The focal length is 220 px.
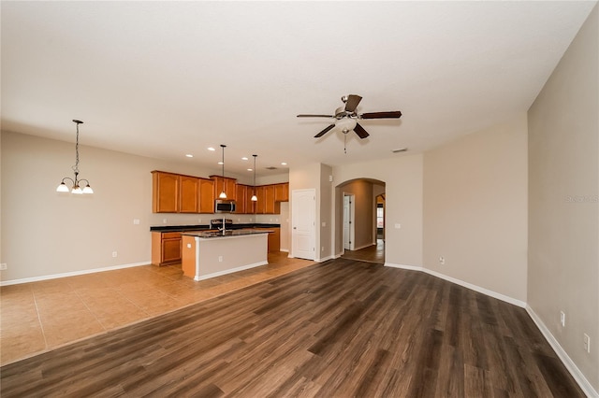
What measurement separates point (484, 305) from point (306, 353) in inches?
118

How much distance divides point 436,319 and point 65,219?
7.28 meters

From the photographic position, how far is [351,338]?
2.55 m

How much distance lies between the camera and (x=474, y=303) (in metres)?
3.53

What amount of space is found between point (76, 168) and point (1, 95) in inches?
94.8

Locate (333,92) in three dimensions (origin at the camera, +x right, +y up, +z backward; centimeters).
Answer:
(41, 130, -268)

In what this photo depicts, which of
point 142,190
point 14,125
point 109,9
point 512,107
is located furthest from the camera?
point 142,190

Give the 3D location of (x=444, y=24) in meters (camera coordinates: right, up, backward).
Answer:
(1.12, 1.36, -1.72)

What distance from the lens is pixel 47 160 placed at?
4613mm

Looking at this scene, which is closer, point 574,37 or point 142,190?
point 574,37

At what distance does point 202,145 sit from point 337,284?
13.6 feet

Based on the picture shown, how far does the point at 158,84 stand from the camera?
102 inches

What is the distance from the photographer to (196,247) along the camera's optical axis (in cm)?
464

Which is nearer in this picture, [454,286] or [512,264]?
[512,264]

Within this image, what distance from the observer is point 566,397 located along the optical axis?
5.74ft

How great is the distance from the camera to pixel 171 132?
13.5ft

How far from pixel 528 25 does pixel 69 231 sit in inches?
307

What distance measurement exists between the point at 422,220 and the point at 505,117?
9.04 ft

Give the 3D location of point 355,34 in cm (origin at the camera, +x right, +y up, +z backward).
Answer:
(46, 135, -182)

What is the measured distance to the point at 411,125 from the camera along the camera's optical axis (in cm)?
373

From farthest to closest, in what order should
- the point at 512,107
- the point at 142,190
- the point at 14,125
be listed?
the point at 142,190 > the point at 14,125 > the point at 512,107

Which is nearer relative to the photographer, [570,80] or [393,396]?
[393,396]

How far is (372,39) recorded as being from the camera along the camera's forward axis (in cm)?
187
